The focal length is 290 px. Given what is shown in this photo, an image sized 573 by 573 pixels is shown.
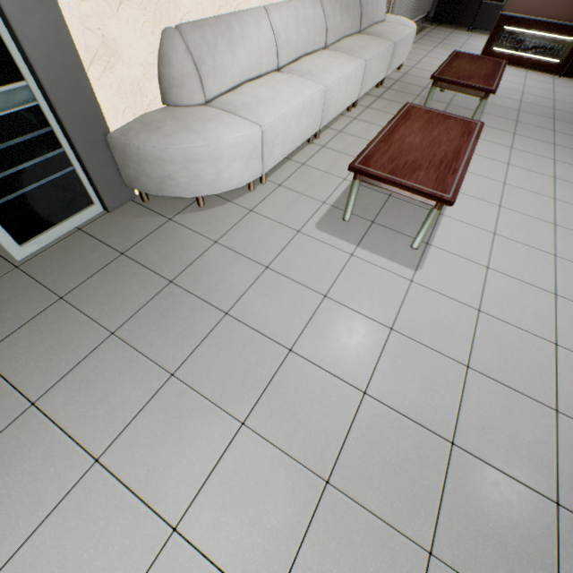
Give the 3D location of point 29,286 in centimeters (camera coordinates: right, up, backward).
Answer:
(-178, 0, -198)

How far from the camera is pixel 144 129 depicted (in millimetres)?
2152

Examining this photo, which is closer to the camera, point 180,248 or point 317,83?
point 180,248

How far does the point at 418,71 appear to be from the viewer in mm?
5539

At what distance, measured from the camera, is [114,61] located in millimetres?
2035

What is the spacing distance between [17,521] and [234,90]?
3.31 m

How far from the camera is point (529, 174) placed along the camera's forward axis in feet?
11.0

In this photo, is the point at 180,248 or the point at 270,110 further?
the point at 270,110

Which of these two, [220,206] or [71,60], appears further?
[220,206]

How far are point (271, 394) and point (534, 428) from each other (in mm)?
1475

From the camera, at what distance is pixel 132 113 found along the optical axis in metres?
2.30

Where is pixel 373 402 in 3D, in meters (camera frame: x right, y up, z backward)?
(0.50, -0.66, -1.63)

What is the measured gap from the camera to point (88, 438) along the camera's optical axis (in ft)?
4.73

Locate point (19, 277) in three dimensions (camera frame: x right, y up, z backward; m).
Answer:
(-1.88, 0.06, -2.02)

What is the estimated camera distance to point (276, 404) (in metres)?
1.59

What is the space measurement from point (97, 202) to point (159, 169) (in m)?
0.68

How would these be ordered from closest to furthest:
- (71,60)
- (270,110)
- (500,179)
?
1. (71,60)
2. (270,110)
3. (500,179)

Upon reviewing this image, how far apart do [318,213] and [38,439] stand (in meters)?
2.43

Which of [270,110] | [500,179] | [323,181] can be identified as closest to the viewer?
[270,110]

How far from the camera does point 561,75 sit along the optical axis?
19.0 feet

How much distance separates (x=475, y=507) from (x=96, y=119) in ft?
10.8

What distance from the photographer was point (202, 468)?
139 centimetres

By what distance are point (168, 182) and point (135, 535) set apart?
221cm
